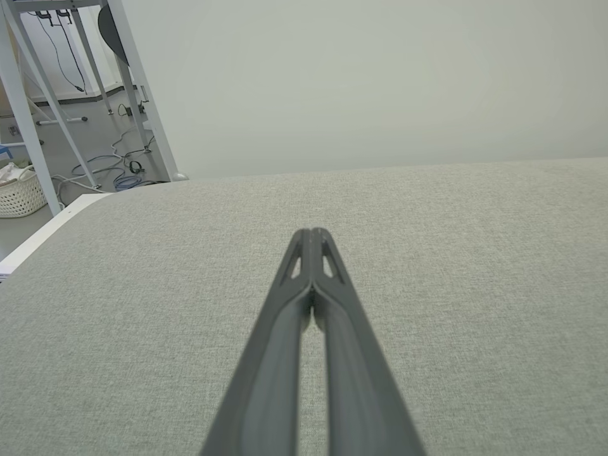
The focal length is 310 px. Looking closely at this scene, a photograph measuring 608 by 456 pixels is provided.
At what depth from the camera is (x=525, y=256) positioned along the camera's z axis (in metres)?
0.287

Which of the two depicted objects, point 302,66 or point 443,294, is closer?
point 443,294

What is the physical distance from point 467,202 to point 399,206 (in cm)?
8.0

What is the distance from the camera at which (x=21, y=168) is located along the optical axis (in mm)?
1217

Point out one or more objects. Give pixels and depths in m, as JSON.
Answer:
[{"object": "woven basket", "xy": [5, 190], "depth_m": 1.153}]

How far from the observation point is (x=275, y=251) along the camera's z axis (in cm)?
32.2

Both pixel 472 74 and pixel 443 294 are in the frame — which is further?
pixel 472 74

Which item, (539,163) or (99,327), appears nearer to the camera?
(99,327)

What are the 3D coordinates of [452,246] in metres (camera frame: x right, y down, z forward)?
(0.146, 0.018, 0.305)

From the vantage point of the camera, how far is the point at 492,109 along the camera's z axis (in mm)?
616

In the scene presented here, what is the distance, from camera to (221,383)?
22.3 centimetres

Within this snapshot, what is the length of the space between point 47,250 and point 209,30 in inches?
18.79

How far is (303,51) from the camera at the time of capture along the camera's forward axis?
58.6 cm

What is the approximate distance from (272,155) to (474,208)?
0.489 metres

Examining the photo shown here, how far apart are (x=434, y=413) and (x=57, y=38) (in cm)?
313.7

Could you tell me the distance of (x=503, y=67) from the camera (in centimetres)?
56.6

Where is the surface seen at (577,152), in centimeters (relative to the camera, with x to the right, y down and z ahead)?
(59.1, -16.3, 65.1)

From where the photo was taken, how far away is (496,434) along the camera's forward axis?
0.611ft
